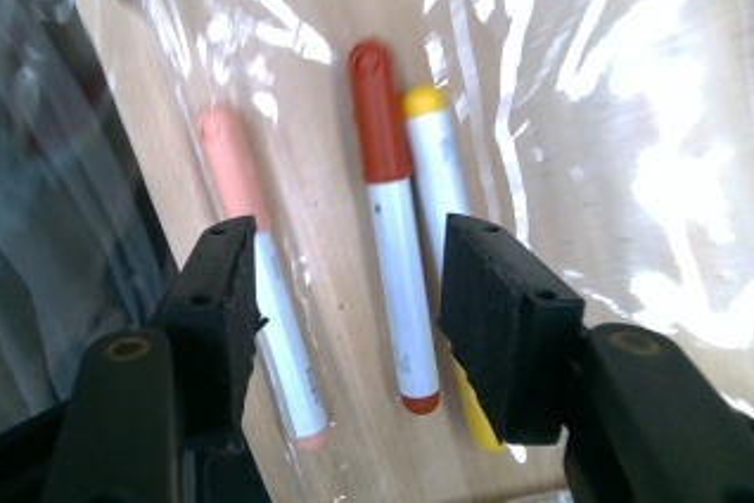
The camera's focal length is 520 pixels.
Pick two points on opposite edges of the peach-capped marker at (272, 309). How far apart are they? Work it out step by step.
Physical size ~ 13.5 cm
Edges: (214, 108), (312, 448)
Apparent size = sqrt((312 - 214)**2 + (448 - 108)**2) = 354 px
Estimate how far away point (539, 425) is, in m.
0.076
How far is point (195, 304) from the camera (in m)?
0.074
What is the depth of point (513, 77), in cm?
17.8
